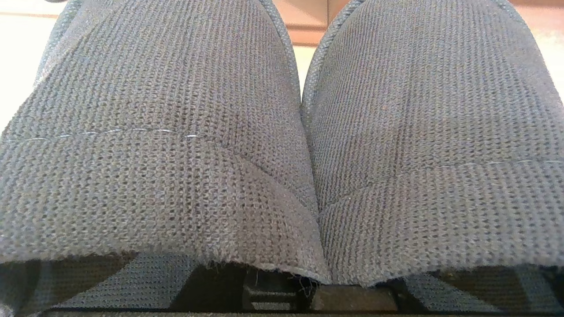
Q: What's the distance from my viewpoint to point (308, 31)? Report lengths in inches.
A: 23.6 inches
Q: What's the distance from my viewpoint to point (312, 27)? Report lengths in inches.
A: 23.5 inches
Q: What's the distance from my viewpoint to point (299, 19)? Report lengths in inches.
A: 23.0 inches
Q: What's the distance from my viewpoint to point (42, 35)? Report lengths in inches.
A: 24.7 inches
Q: Not the pixel distance, the real one: how far is point (308, 31) from point (299, 19)? Report lengths in inches.
A: 1.2 inches
Q: How far would I have to move to get from point (42, 35) to point (312, 27) in a straight line? Report lengths in inches.
A: 23.6 inches
